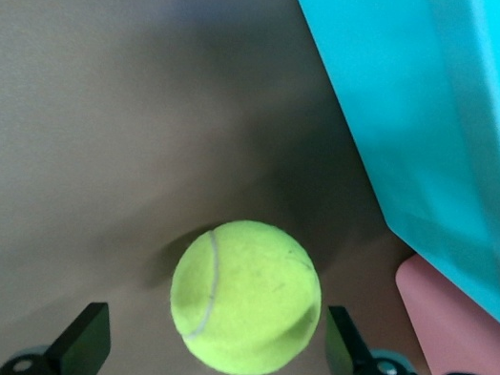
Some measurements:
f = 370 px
[request] What is the blue bin at pixel x=395, y=111's position relative to the fingertips, in the tool frame? Answer in mm. Return JSON. Count right and up and forward as positive.
[reply] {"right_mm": 66, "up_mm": 87, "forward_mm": -20}
[request] how to center the jaws on the tennis ball at pixel x=244, y=297? left or right, up or down, how much
Answer in mm. Return JSON. Positive means right and up.
[reply] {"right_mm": 11, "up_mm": 18}
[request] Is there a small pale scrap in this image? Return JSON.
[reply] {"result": false}
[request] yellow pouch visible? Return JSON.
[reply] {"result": false}
